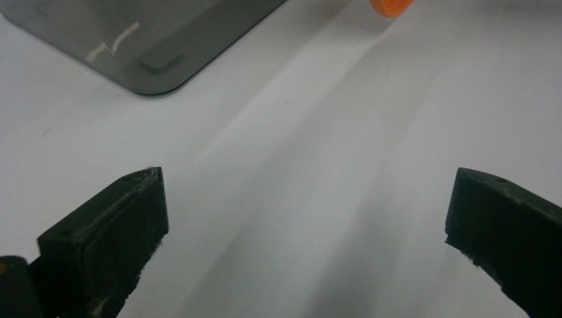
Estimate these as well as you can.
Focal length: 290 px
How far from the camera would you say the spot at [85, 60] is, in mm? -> 185
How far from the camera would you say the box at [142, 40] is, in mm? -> 197
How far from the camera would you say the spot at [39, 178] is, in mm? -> 141
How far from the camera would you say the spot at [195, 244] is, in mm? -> 127
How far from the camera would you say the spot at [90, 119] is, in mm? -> 161
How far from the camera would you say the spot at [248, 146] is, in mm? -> 155
